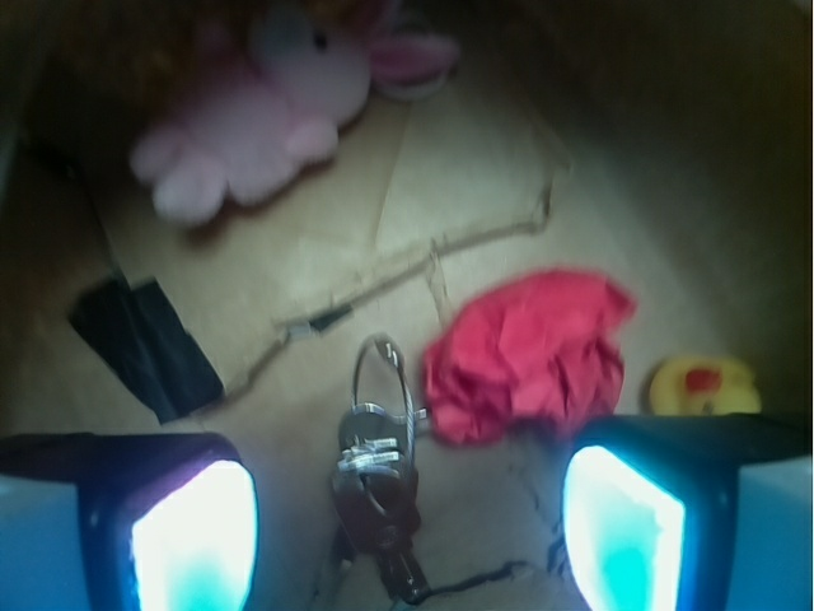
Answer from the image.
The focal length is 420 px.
Edge to edge, how wide is the crumpled red cloth? In millimetres, please. Leave out the unit. -> 36
How far from the crumpled red cloth at (529, 351) is the silver keys at (378, 476)? In millimetres, please. Leave out the unit. -> 67
farther from camera: the crumpled red cloth or the fuzzy pink plush bunny? -> fuzzy pink plush bunny
The length of the crumpled red cloth is what? In millimetres, please. Leave out the unit. -> 54
